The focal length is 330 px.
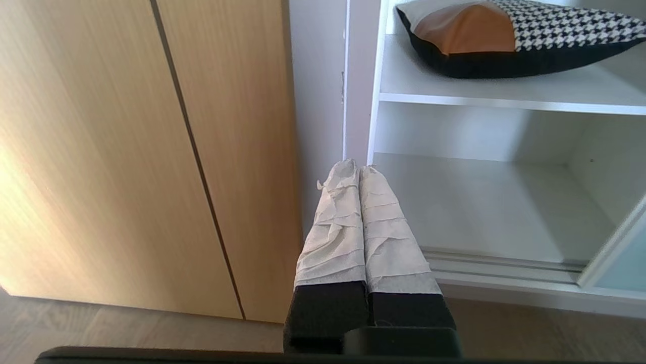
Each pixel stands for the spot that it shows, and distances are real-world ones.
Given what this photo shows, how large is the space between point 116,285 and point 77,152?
0.42 metres

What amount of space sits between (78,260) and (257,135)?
1.937 ft

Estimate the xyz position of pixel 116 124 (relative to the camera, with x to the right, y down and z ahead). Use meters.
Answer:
(-0.314, -0.095, 0.495)

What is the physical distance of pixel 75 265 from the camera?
0.77 meters

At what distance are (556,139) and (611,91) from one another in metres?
0.60

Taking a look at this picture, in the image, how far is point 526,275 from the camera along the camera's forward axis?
0.91m

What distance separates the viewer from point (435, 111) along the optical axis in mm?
1224

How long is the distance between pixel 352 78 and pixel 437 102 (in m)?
0.23

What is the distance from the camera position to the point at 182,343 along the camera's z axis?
86.2cm

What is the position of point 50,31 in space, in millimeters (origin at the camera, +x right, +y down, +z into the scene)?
(-345, -196, 413)

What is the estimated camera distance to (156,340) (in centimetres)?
87.4

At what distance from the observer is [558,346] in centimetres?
82.6

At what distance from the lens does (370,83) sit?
22.95 inches

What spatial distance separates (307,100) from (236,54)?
0.21 metres

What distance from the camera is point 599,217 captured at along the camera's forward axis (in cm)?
106.1

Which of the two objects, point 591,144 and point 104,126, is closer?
point 104,126

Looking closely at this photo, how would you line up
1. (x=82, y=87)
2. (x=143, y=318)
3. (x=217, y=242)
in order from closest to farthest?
1. (x=82, y=87)
2. (x=217, y=242)
3. (x=143, y=318)

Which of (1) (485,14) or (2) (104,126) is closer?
(2) (104,126)

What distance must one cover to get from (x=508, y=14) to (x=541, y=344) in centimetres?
80.1

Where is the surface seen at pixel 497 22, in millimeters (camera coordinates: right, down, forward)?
(375, -353, 703)

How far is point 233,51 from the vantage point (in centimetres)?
41.0

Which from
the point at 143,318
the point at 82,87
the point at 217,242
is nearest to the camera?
the point at 82,87

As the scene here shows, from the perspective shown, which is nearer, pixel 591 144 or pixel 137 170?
pixel 137 170
